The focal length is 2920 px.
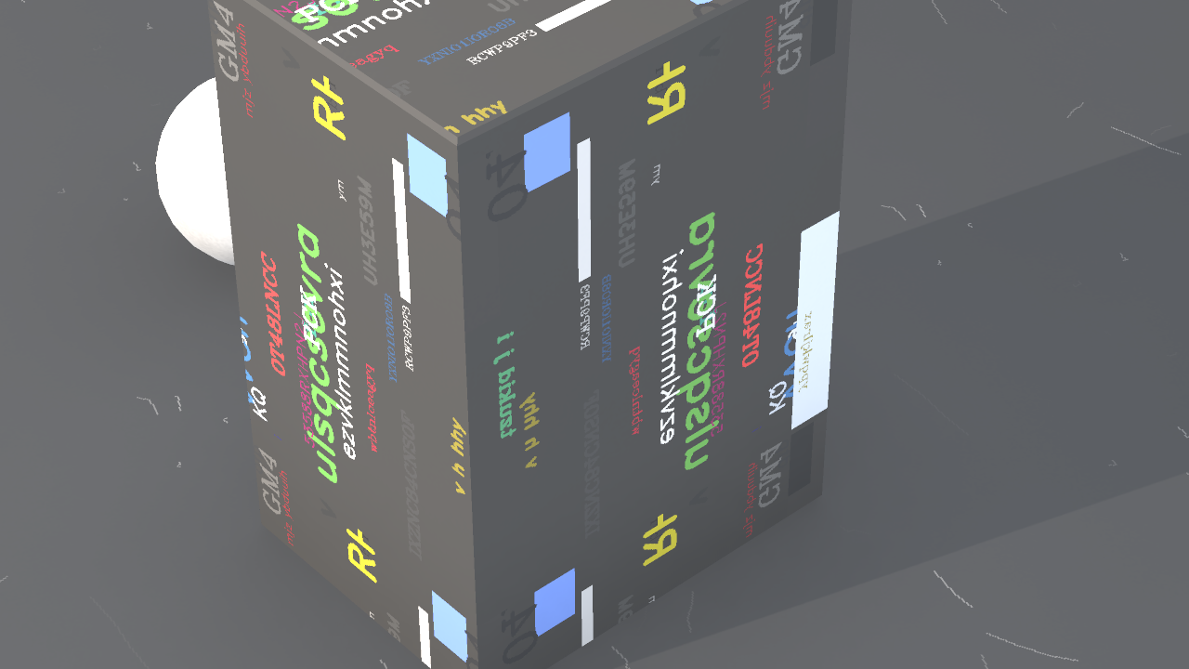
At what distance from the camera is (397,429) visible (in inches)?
18.78

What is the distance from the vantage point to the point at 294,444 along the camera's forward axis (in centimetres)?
50.9

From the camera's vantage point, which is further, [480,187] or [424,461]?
[424,461]

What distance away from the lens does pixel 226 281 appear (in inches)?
23.31

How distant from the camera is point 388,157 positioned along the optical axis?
17.35 inches

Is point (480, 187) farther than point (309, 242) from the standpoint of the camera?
No

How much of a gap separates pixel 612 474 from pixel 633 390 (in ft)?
0.054

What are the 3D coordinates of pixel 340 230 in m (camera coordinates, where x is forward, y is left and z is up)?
(0.463, 0.040, 0.016)

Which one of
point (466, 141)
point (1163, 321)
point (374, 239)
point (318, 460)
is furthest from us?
point (1163, 321)

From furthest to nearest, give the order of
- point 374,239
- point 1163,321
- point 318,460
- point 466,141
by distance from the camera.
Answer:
point 1163,321 > point 318,460 > point 374,239 > point 466,141

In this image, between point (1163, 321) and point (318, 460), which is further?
point (1163, 321)

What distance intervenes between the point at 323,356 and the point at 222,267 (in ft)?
0.378

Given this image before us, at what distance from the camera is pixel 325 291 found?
47.5 centimetres

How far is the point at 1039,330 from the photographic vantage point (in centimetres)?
57.9

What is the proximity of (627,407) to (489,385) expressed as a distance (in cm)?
3.6

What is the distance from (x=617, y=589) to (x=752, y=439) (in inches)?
1.41

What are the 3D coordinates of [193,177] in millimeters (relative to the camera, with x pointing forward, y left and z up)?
(571, 78, 31)

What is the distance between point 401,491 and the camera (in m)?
0.486

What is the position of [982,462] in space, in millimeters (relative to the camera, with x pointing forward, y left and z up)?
(548, -73, -24)

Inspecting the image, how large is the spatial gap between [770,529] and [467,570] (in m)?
0.076

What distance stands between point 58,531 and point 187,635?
3.7 centimetres

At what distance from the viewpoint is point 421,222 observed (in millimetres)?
442

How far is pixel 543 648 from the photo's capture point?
502mm
